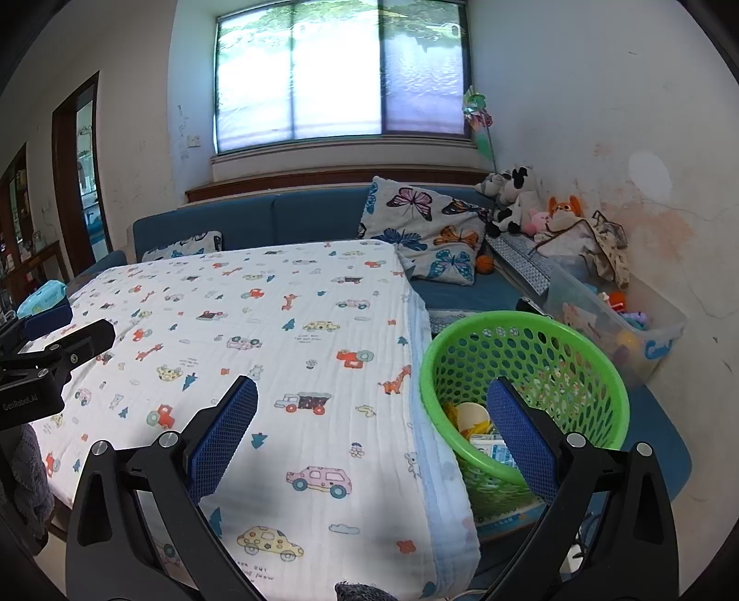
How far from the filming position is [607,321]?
507 millimetres

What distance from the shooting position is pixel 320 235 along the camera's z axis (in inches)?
54.83

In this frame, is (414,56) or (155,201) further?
(414,56)

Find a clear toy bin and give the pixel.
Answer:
(610, 315)

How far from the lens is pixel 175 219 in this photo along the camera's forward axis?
134.7cm

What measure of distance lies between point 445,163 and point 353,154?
69.0 centimetres

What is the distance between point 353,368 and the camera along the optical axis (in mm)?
316

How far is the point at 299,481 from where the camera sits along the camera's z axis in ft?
0.638

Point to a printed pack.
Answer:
[481, 428]

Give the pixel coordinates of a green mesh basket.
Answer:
[522,365]

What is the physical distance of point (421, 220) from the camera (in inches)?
49.38

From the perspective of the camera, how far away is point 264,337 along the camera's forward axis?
14.56 inches

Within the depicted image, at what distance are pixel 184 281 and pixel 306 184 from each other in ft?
4.024

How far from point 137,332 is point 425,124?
2.196m

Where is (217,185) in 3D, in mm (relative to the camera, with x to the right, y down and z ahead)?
(-1013, -735, 1561)

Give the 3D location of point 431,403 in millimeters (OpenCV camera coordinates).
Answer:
(58, 103, 262)

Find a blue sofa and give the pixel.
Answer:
(296, 217)

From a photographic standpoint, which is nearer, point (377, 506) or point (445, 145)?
point (377, 506)

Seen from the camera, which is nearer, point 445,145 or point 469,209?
point 469,209

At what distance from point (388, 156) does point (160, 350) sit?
6.448 ft

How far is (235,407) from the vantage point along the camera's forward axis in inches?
3.48
